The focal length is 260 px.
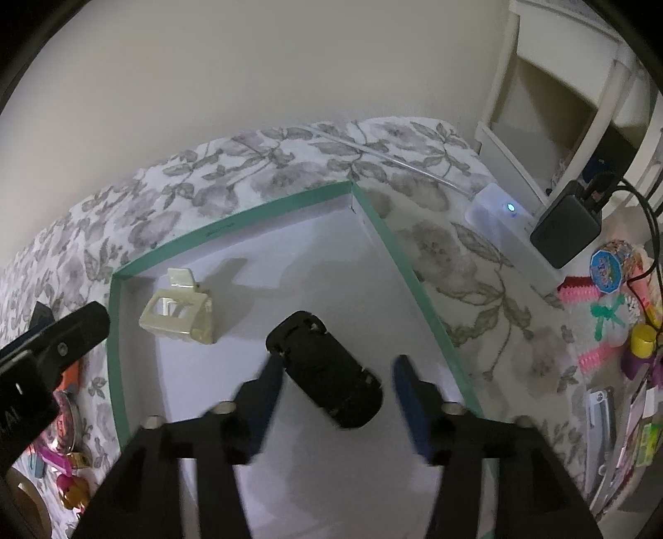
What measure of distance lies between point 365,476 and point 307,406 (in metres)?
0.061

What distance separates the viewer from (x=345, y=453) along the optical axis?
0.139 meters

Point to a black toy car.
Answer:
(325, 369)

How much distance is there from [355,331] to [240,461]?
0.400 ft

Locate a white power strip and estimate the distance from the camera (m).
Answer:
(504, 224), 0.190 m

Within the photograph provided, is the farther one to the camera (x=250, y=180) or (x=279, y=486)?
(x=250, y=180)

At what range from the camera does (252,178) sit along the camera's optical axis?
25.0cm

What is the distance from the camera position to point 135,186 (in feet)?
0.878

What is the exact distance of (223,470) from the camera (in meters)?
0.050

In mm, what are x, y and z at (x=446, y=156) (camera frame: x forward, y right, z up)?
(273, 143, 175)

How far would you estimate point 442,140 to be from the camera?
0.951 feet

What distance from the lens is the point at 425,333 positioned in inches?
6.46

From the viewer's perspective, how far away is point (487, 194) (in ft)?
0.663

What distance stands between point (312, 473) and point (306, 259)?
0.157 m

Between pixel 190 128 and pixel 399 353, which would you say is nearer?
pixel 399 353

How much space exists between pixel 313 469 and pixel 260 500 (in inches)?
1.81

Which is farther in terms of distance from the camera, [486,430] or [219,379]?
[219,379]

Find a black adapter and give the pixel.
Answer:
[566,230]

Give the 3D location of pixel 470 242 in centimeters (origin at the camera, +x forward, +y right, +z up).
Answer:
(21.1, 12.5, 4.6)

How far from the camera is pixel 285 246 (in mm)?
207

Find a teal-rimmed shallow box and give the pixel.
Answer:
(407, 271)
